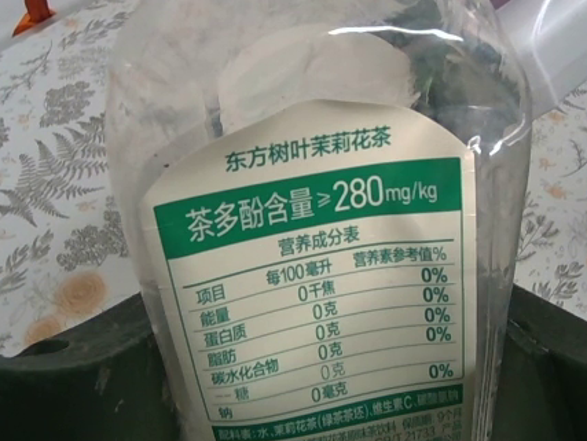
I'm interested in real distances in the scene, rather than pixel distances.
Between the spot at (x=319, y=396) and the spot at (x=384, y=81), the distance is 1.8 in.
Of the spot at (x=72, y=22) and the spot at (x=359, y=98), the more distant from the viewpoint is the spot at (x=72, y=22).
The distance between the camera and the spot at (x=319, y=396) comes out to 3.1 in.
The spot at (x=95, y=349) appears at a camera distance of 3.1 in.
